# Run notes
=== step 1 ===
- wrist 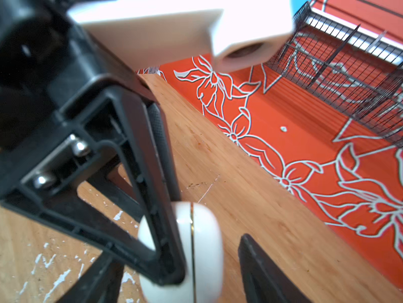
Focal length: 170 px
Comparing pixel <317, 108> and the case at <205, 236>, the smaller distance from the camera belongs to the case at <205, 236>.
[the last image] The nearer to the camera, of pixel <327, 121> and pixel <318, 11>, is pixel <318, 11>.
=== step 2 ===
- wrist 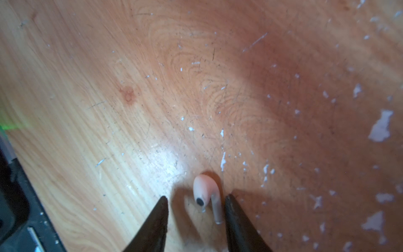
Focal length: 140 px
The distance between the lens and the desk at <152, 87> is 115 millimeters.
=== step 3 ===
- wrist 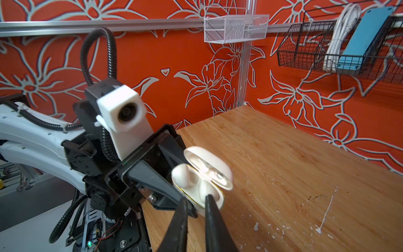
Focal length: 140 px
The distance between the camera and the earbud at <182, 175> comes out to 121 millimeters.
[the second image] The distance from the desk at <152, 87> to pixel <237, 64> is 68 millimeters.
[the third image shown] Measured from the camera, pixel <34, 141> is 285 millimeters away.
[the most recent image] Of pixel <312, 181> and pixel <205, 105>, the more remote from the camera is pixel <205, 105>.
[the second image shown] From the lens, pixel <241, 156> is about 100 millimeters away.
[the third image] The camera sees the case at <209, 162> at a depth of 124 millimeters.
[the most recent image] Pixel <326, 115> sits 583 millimeters from the camera.
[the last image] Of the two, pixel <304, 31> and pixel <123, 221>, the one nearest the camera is pixel <123, 221>.
